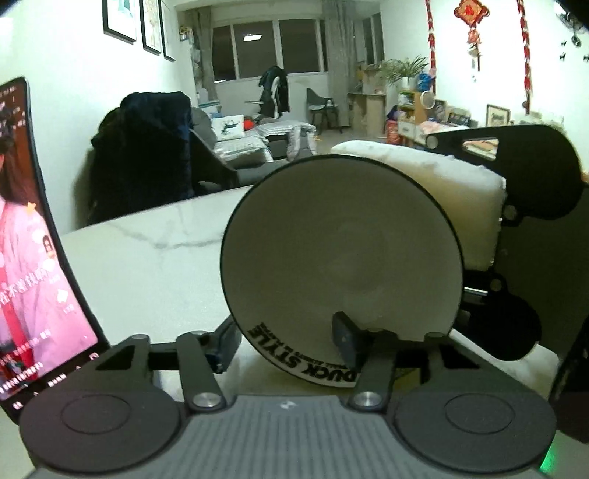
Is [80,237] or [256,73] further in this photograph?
[256,73]

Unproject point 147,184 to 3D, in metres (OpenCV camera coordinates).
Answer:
(-0.476, -0.242, 0.816)

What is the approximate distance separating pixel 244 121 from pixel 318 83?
6.909ft

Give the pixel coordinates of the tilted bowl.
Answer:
[342, 251]

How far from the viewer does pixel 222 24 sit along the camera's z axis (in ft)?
10.740

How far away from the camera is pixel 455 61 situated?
202.9 cm

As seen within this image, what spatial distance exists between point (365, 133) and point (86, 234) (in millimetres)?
4633

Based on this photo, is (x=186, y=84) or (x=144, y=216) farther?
(x=186, y=84)

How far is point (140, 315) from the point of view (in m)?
0.205

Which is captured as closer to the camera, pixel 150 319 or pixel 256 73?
pixel 150 319

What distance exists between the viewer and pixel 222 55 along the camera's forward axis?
3640 millimetres

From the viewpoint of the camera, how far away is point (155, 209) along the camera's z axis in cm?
39.1

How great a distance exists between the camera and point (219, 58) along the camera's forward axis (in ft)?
12.002

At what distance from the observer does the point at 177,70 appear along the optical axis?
97.90 inches

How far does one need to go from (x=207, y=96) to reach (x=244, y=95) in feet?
2.038

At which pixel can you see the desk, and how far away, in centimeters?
[147,258], 27.7 centimeters

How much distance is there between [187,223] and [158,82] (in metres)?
2.300

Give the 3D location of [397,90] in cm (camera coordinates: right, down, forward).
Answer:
(152.5, -231.6, 311.2)

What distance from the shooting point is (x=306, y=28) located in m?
3.543
